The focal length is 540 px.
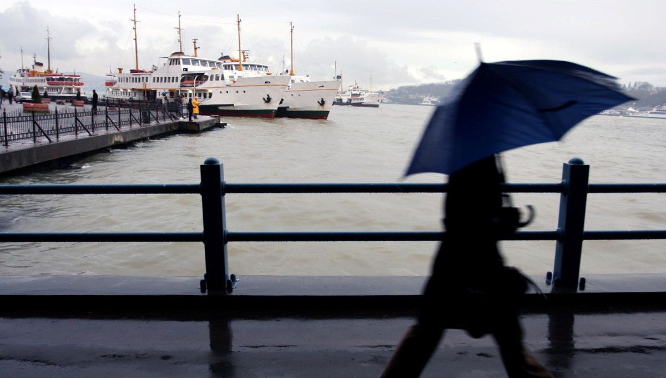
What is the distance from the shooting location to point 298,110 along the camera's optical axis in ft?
197

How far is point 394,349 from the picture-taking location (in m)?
3.56

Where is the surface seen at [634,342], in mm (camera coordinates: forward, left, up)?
(3701, -2063, -1052)

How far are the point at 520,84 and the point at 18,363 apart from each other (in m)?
3.35

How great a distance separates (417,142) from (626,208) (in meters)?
16.1

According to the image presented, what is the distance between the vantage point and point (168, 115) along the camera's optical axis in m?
42.0

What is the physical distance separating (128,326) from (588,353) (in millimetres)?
3197

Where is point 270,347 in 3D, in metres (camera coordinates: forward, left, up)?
(3.64, 0.42, -1.06)

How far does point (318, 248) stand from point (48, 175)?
12034mm

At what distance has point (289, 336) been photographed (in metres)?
3.80

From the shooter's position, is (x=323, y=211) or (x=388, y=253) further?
(x=323, y=211)

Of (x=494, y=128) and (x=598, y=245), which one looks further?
(x=598, y=245)

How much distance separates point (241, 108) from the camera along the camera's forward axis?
57281 mm

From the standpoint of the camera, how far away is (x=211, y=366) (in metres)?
3.38

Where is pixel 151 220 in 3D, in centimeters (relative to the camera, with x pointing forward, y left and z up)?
(1238, 415, -73)

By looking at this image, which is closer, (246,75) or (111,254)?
(111,254)

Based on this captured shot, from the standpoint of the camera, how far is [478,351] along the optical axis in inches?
141

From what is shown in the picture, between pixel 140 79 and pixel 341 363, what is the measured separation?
74411 millimetres

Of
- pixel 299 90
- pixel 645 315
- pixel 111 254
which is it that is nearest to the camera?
pixel 645 315

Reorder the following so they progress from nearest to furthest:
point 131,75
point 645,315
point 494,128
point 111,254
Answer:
point 494,128 → point 645,315 → point 111,254 → point 131,75

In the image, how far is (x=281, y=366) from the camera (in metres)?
3.39

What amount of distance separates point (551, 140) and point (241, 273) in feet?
23.5

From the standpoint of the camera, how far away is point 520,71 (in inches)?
86.0
